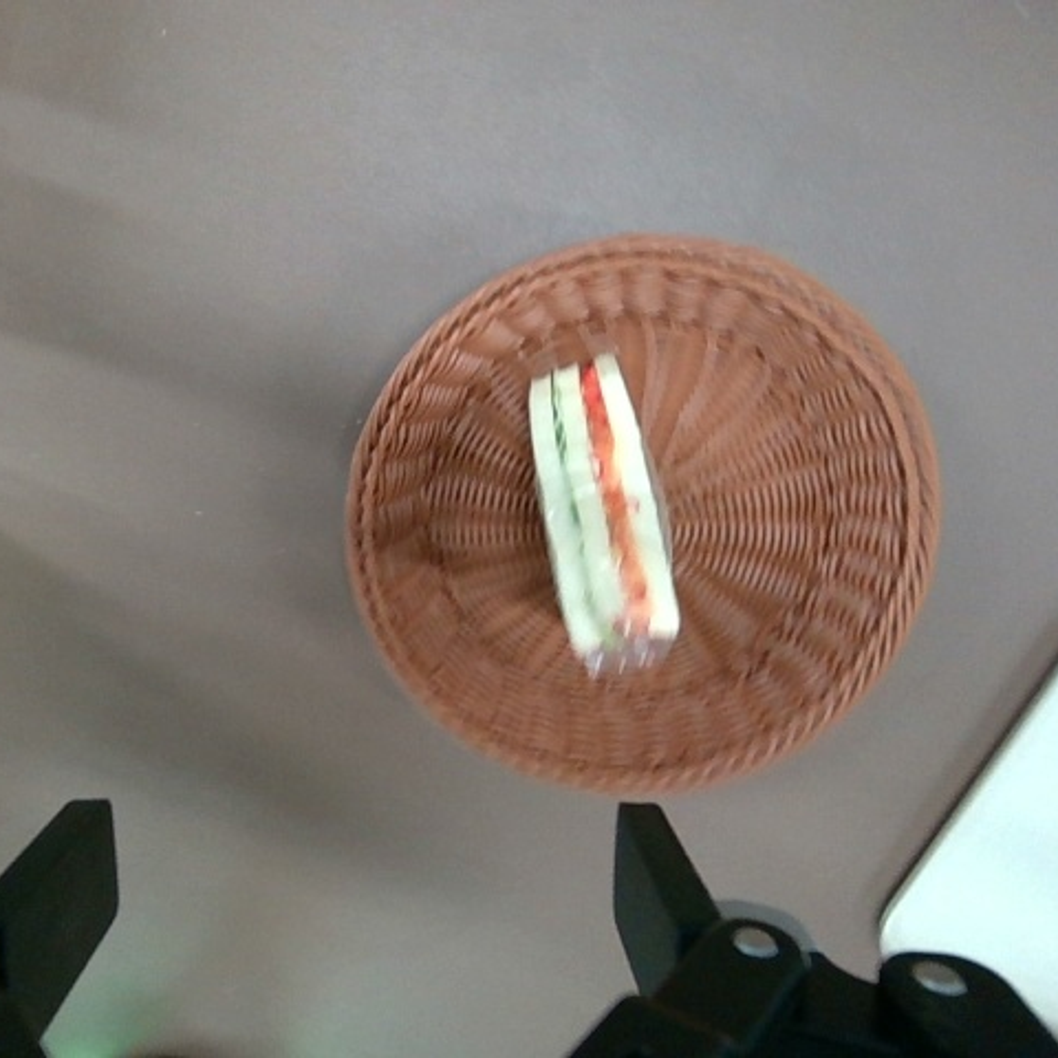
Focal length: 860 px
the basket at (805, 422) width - 29.1 cm.
